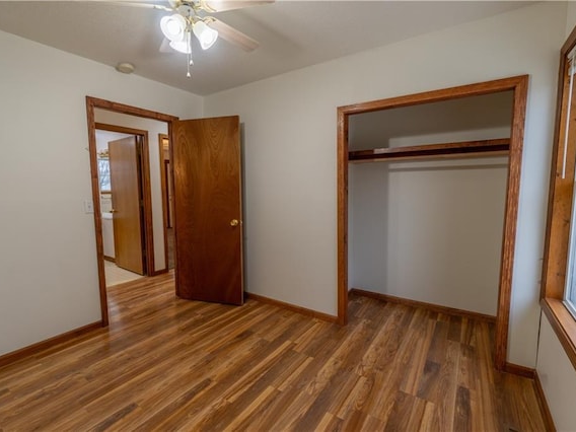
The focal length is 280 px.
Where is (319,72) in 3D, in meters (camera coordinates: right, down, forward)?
(0.30, -1.33, 2.62)

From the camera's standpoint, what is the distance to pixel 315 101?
8.76 ft

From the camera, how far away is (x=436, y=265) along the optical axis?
2.93 m

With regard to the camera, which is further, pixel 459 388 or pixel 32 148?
pixel 32 148

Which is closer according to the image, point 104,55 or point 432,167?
point 104,55

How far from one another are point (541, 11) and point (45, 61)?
3.50m

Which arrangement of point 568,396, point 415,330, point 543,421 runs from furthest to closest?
point 415,330
point 543,421
point 568,396

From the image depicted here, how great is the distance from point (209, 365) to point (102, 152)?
468 centimetres

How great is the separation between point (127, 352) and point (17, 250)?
1.14 meters

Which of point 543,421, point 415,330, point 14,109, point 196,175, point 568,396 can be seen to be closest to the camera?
point 568,396

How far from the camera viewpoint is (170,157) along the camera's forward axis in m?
3.28

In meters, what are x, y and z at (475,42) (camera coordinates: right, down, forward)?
(1.29, -1.20, 1.97)

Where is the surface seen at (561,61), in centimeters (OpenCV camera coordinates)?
(163, -92, 171)

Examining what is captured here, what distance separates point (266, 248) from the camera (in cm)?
318

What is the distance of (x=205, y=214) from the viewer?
319 centimetres

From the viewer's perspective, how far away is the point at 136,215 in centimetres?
415

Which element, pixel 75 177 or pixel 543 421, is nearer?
pixel 543 421

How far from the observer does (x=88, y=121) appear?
245 cm

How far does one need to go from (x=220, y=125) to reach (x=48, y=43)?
147 cm

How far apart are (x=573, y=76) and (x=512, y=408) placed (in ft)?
6.35

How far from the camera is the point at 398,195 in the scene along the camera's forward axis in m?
3.07

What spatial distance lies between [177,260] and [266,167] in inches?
61.6

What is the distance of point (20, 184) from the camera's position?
2.11m
